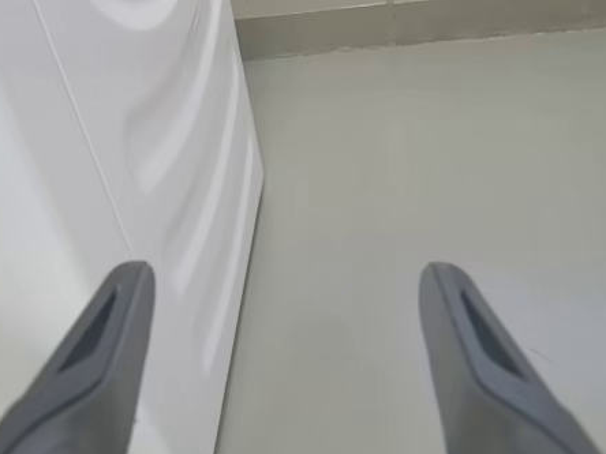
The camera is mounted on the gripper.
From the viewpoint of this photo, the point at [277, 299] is 66 cm away.
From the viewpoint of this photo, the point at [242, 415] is 57 cm away.
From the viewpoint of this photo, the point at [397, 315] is 63 cm away.
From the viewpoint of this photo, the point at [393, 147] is 83 cm away.
